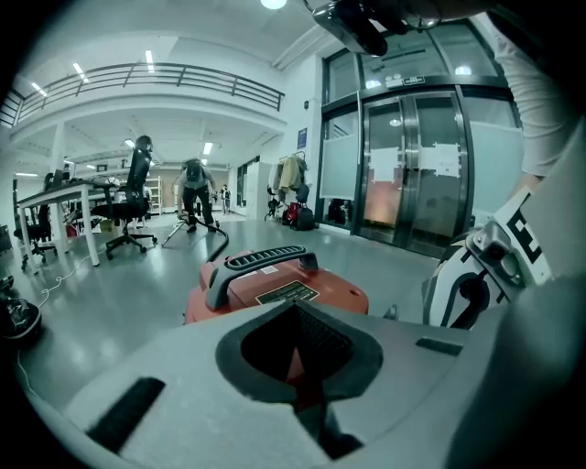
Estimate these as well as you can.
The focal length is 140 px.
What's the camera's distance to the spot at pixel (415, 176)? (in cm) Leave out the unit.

151.4

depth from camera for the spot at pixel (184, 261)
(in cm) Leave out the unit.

101.6

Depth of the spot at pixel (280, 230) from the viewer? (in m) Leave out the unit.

2.501

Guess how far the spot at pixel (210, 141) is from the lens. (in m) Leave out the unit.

3.818

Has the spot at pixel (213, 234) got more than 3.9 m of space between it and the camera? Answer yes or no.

No.

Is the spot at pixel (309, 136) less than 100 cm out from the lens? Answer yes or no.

No.

